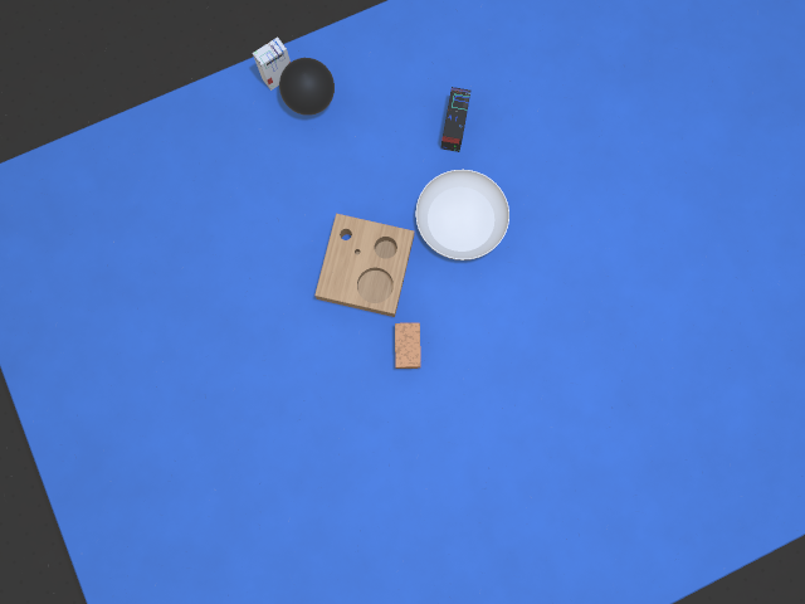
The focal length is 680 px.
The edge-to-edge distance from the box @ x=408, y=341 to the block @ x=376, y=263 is 0.4 in.
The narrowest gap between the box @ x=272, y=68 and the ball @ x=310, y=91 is 0.2 in.
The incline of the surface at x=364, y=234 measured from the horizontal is 0 deg.
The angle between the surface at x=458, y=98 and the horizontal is 0 deg.
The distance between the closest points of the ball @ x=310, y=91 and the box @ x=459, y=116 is 5.5 in.
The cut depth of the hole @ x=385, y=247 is 0.8 in.
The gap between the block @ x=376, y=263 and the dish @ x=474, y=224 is 0.2 in.
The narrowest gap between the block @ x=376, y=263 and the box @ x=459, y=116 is 4.6 in.
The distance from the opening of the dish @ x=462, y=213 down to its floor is 0.8 in.
